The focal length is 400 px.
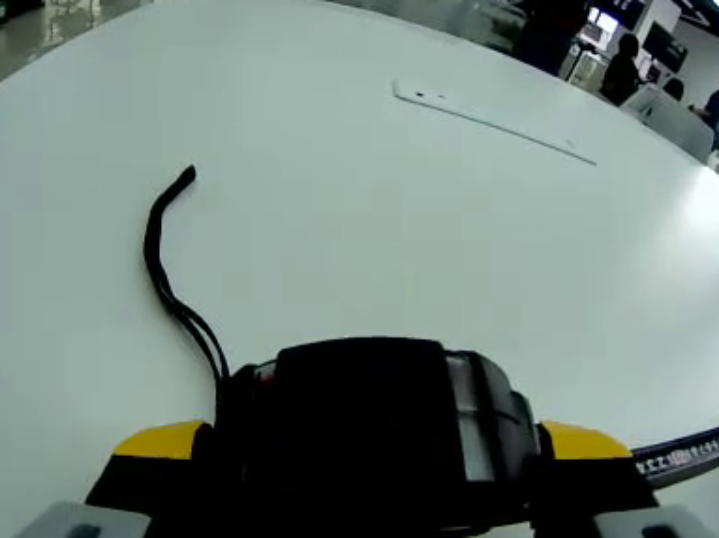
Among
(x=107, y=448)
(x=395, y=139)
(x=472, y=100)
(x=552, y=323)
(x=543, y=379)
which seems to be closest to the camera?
(x=107, y=448)

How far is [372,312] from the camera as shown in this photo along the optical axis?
19.3 centimetres

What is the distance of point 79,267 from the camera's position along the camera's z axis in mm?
162

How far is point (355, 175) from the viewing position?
10.77 inches

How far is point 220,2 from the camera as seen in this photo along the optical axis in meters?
0.600

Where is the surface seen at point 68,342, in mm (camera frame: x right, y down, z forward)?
(-127, 33, 136)

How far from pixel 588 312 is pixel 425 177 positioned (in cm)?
15.8

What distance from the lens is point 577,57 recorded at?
9.392 ft

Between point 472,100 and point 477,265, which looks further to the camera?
point 472,100

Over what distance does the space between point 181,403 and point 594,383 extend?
21.2 cm

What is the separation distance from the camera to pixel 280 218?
22.4 centimetres

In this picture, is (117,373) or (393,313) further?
(393,313)

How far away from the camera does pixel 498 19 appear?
8.601 ft

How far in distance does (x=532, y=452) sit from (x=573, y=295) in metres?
0.197

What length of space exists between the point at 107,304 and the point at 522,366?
0.678 feet

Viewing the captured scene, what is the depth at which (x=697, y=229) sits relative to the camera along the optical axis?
17.74 inches

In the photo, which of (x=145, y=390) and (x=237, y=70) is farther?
(x=237, y=70)

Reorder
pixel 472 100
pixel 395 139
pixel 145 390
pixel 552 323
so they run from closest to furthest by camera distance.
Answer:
pixel 145 390 → pixel 552 323 → pixel 395 139 → pixel 472 100

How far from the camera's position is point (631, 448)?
0.538 ft

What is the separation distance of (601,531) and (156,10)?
0.773 metres

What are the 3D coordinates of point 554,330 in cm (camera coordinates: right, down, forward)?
(11.6, 3.8, 21.5)

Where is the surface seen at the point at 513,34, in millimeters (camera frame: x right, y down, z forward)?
(1225, -1904, 2628)

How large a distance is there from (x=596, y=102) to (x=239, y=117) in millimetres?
991
